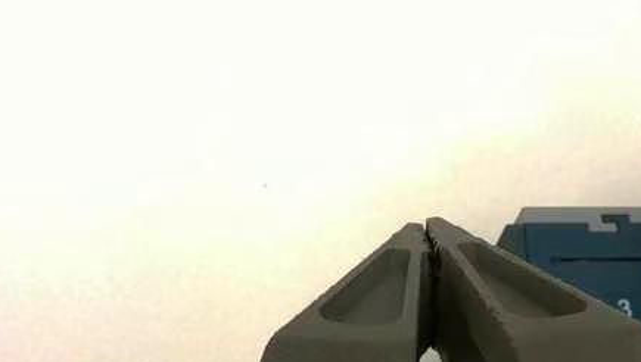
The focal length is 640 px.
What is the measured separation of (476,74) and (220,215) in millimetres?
230

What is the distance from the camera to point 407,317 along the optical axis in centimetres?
9.1

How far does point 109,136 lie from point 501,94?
306 millimetres

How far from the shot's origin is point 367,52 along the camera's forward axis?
1.714 feet

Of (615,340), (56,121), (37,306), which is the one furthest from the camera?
(56,121)

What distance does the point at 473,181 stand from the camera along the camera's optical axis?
1.531 feet

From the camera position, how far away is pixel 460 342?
11.4cm

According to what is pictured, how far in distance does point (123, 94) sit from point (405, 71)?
22.6cm

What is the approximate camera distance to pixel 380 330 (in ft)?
0.285

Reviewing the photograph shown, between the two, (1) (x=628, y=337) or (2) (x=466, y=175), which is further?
(2) (x=466, y=175)

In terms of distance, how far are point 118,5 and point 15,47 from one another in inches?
3.50

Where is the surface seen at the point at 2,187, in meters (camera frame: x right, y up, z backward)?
(-0.229, -0.004, -0.489)

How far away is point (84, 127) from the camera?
1.661 feet

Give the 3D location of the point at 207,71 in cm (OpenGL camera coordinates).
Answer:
(-9.0, 8.9, -52.2)

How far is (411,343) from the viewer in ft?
0.274

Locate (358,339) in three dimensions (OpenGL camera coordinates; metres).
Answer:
(0.005, -0.020, -0.084)

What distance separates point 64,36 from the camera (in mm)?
546

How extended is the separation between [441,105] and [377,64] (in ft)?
0.208

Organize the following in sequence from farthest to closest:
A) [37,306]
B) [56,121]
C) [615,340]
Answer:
[56,121]
[37,306]
[615,340]

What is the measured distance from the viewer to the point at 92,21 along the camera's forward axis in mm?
552

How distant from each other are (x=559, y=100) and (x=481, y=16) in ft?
0.333

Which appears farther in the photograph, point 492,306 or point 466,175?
point 466,175

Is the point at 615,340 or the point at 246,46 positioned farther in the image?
the point at 246,46
